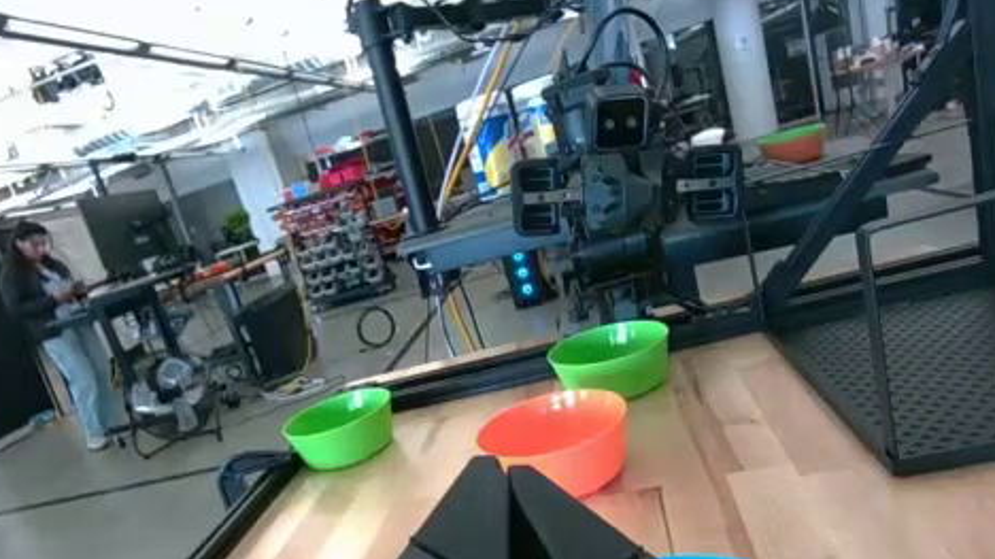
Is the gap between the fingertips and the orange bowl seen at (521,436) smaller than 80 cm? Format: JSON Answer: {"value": true}
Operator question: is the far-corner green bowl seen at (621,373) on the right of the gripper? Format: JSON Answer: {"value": true}
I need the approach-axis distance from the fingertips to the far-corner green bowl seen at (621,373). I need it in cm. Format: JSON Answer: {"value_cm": 35.8}
